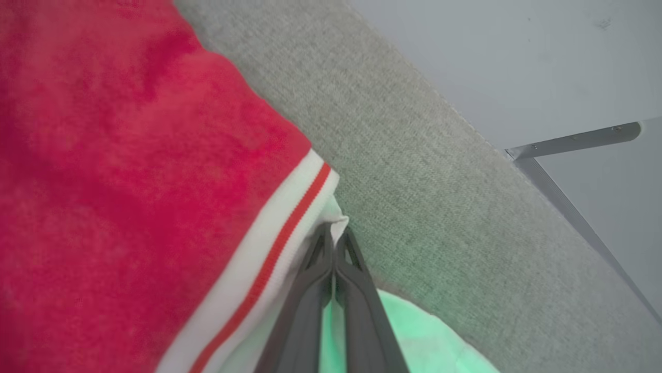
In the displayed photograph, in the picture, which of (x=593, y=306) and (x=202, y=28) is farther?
(x=593, y=306)

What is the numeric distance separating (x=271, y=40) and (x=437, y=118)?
0.269ft

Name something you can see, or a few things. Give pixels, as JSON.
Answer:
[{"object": "metal bracket", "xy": [573, 140]}, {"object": "garment", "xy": [130, 181]}]

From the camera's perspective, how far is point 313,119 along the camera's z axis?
105 millimetres

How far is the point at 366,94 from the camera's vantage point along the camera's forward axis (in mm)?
111

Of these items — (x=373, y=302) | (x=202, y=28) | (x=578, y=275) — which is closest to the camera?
(x=373, y=302)

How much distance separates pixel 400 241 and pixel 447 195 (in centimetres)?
3.2

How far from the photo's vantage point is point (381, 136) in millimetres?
111

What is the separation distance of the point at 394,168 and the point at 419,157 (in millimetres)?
14

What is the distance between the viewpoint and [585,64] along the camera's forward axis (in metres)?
0.204

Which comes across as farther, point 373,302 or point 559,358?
point 559,358

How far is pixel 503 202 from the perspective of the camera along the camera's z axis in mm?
128

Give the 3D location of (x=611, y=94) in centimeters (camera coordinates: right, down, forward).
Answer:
(24.9, -8.1, 21.3)

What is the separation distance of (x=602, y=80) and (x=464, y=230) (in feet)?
0.725

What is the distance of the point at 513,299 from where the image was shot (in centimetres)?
12.3

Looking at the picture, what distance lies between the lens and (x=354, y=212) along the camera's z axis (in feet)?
0.341

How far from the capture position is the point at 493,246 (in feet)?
0.401

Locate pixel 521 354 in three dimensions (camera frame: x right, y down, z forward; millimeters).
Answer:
(95, 83, 122)
